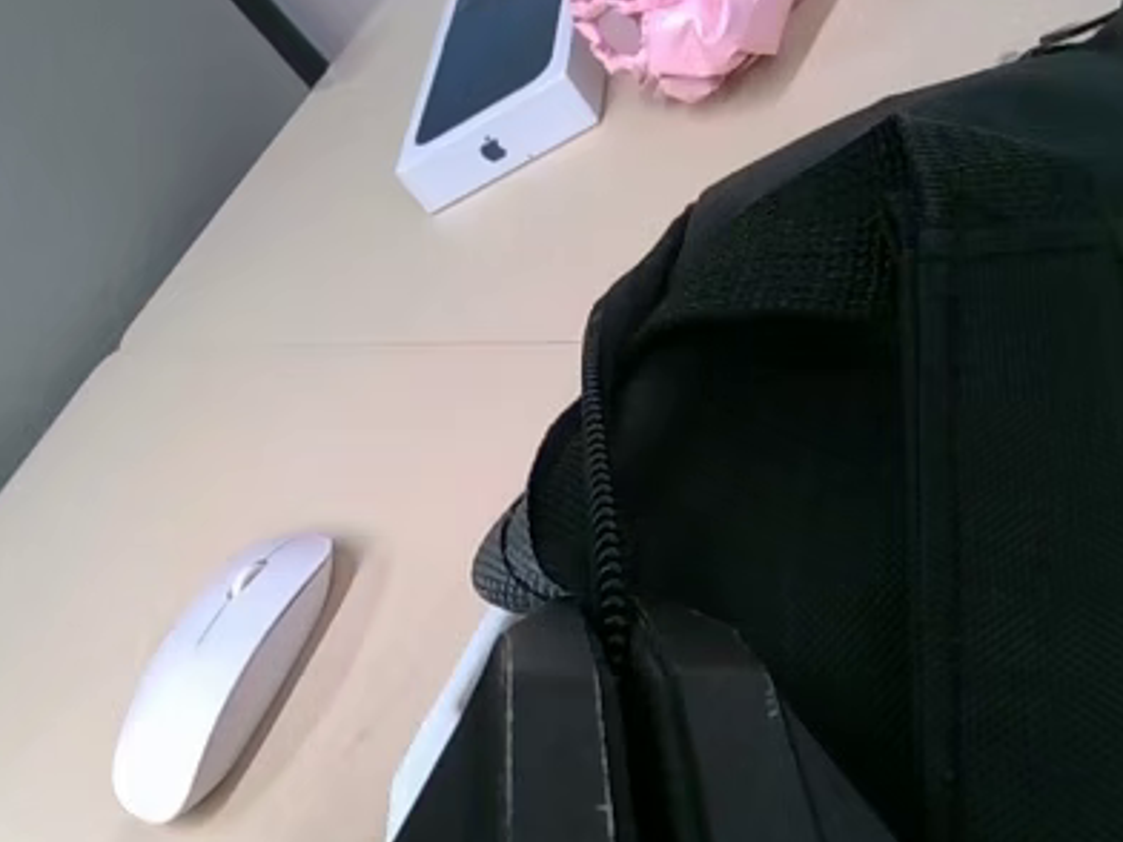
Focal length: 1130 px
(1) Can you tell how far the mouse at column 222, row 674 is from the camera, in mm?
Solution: 365 mm
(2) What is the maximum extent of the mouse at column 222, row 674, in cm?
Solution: 10.9 cm
